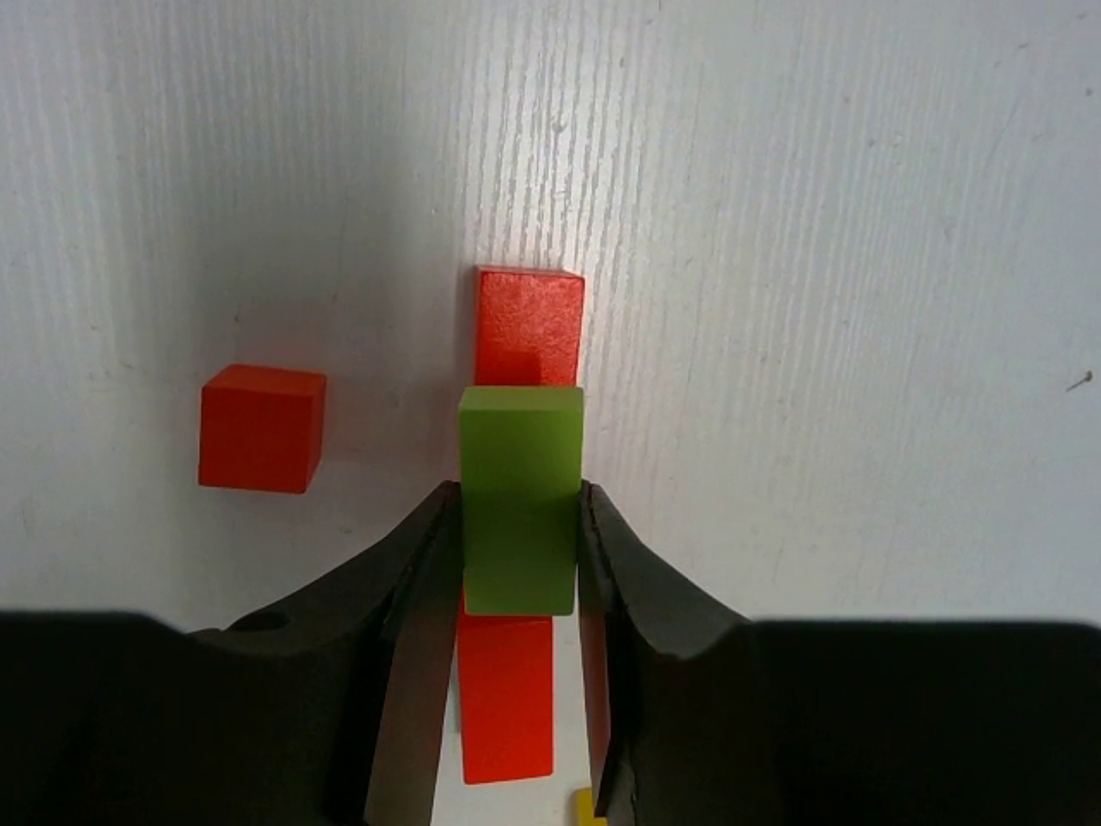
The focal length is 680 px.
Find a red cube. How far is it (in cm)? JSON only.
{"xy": [262, 420], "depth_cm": 15.8}
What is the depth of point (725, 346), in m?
0.196
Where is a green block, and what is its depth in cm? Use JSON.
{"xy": [522, 434], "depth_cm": 13.4}
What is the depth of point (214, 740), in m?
0.042
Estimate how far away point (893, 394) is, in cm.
21.0
